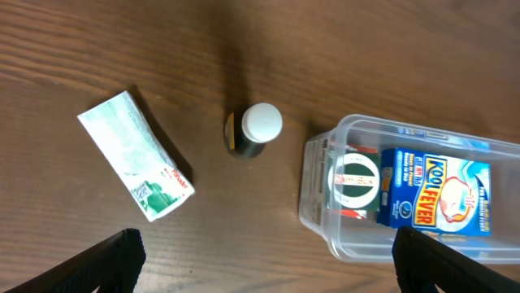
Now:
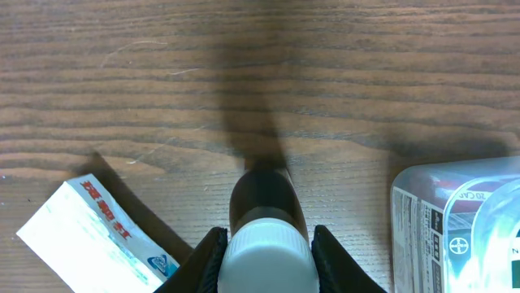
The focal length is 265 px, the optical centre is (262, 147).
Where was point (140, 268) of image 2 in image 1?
[163, 152]
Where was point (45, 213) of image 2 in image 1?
[106, 106]
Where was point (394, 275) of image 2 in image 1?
[301, 191]
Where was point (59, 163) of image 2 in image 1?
[105, 85]
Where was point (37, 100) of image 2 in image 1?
[101, 41]
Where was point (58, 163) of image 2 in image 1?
[104, 84]
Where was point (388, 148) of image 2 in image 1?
[306, 125]
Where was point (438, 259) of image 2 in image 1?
[324, 160]
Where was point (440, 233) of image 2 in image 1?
[326, 148]
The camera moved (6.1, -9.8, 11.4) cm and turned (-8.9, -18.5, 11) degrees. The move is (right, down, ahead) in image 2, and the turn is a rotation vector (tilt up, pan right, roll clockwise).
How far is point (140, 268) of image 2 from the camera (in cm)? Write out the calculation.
Match in image 1: (163, 152)
Lens distortion: small
Corrected for the turn = (163, 152) rotated by (8.9, 18.5, -11) degrees = (251, 121)
Shift in y = 121 - 268 = -147 px
Pixels from centre = 121 - 147 = -26 px
Depth = (focal length * move down - pixels from centre * move ahead) / shift = (265 * (-9.8) - (-26) * 11.4) / (-147) = (-2597 - (-296.4)) / (-147) = -2300.6 / (-147) = 15.7 cm
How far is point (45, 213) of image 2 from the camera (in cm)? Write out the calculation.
Match in image 1: (106, 106)
Lens distortion: small
Corrected for the turn = (106, 106) rotated by (8.9, 18.5, -11) degrees = (195, 91)
Shift in x = 195 - 45 = 150 px
Pixels from centre = 195 - 262 = -67 px
Depth = (focal length * move right - pixels from centre * move ahead) / shift = (265 * 6.1 - (-67) * 11.4) / 150 = (1616.5 - (-763.8)) / 150 = 2380.3 / 150 = 15.9 cm
